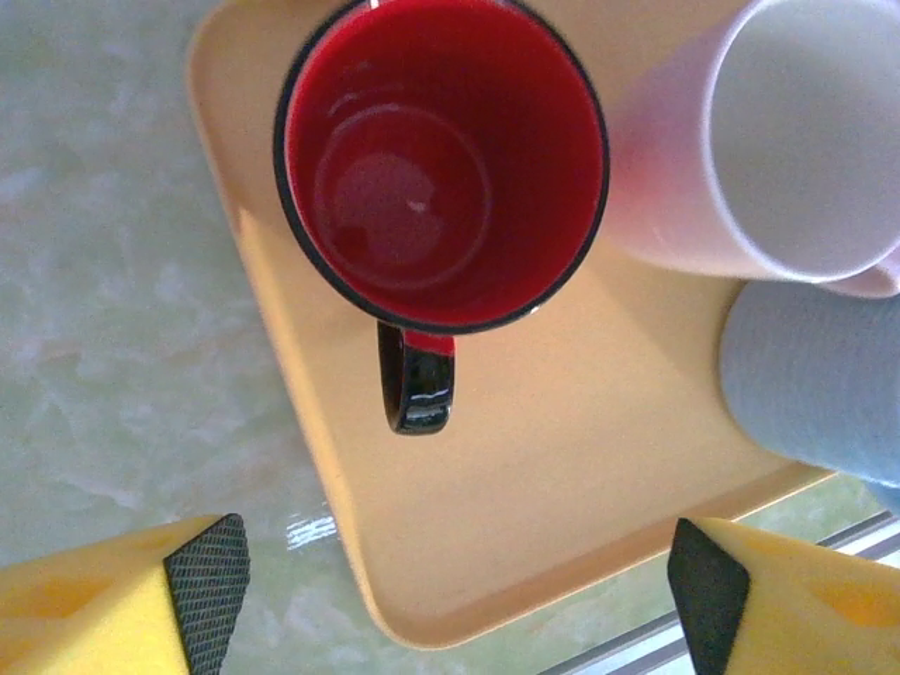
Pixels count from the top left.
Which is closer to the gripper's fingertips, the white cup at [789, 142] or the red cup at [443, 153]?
the red cup
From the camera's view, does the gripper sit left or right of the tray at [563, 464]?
left
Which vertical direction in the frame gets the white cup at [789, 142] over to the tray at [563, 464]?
down
